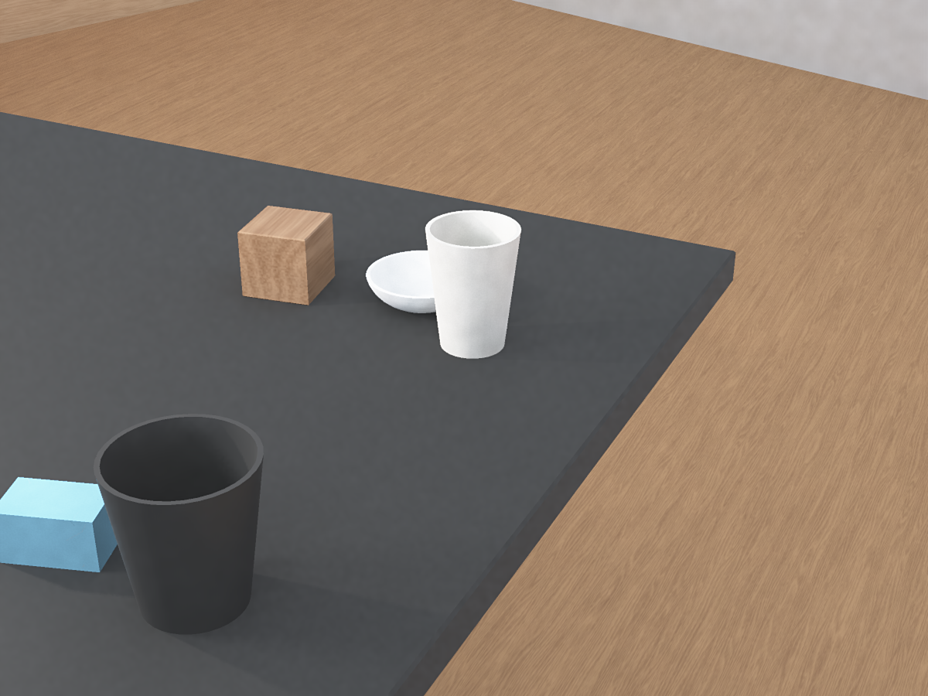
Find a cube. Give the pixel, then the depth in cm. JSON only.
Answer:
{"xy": [287, 254], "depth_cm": 102.8}

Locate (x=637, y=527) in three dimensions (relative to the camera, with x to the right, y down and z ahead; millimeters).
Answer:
(264, 273, 2072)

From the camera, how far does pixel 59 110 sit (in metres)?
3.804

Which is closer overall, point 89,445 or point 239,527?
point 239,527

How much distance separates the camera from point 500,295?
95.0 centimetres

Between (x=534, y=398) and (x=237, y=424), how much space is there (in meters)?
0.263

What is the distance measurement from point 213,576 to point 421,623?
112 mm

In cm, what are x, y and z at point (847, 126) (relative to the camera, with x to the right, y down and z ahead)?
(104.5, -60.3, 370.4)

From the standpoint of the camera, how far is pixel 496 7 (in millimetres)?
4818

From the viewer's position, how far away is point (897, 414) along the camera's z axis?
7.770ft

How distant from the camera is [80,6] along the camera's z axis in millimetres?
4552

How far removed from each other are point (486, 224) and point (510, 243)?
0.052 meters

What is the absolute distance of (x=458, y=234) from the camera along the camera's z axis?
980 mm

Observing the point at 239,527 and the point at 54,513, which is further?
the point at 54,513

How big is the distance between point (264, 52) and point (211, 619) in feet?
12.469

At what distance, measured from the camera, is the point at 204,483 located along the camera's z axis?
2.424 ft

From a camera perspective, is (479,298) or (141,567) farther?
(479,298)

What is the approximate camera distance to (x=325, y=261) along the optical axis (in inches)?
41.91
